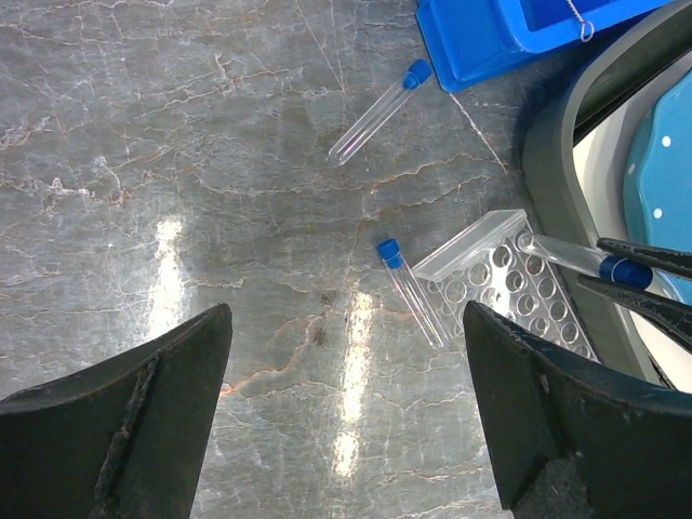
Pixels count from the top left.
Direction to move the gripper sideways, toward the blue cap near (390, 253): right.
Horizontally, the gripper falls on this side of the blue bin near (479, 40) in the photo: left
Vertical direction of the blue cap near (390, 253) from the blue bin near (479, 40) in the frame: down
